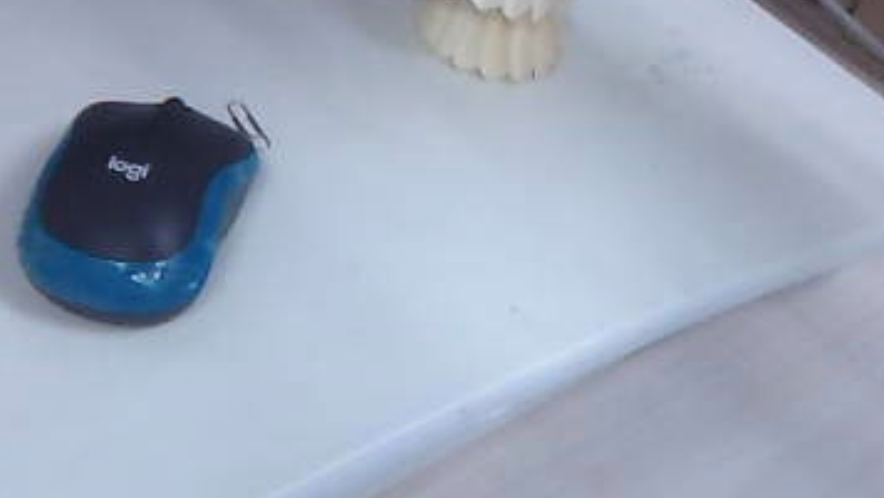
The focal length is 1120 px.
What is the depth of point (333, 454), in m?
0.325
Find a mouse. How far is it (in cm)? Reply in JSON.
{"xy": [137, 194], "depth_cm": 32.4}
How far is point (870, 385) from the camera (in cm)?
48.5
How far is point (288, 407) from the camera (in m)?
0.333
